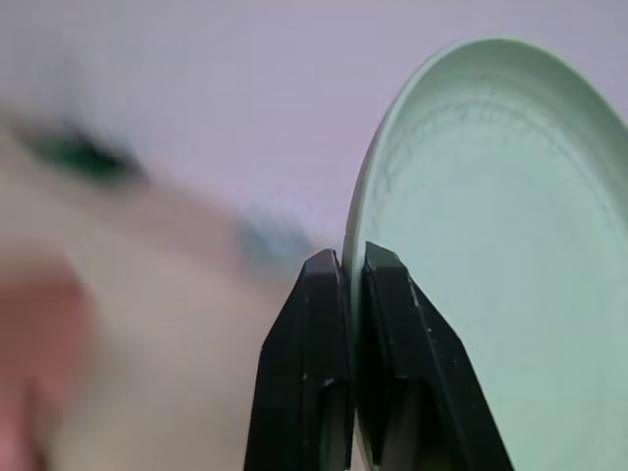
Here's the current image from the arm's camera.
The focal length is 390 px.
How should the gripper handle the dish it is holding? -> Keep a firm but gentle grip on the rim and move slowly so it doesn't slip or chip.
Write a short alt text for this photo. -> Black gripper holding a pale green plate by its rim
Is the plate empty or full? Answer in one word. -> Empty
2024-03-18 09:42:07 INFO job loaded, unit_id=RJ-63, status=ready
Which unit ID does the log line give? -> The log line gives the unit ID as RJ-63.
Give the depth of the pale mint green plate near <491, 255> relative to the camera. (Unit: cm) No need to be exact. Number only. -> 14
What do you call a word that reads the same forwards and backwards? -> A palindrome
